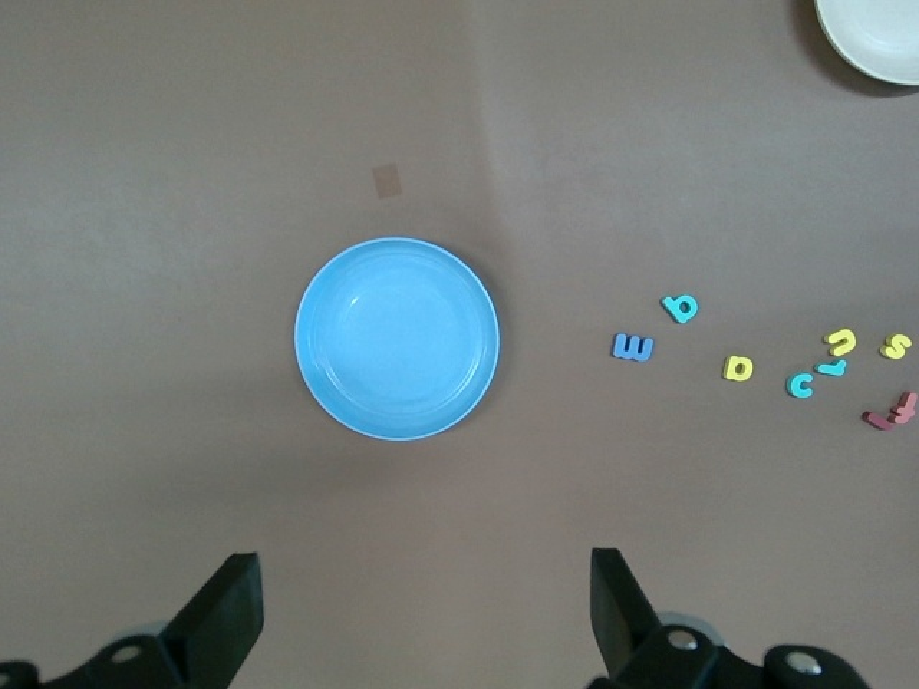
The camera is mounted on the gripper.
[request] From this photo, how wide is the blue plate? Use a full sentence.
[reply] From the image, the width of the blue plate is estimated at 199 mm.
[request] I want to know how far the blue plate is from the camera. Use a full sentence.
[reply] The blue plate has a depth from the camera of 556 mm.
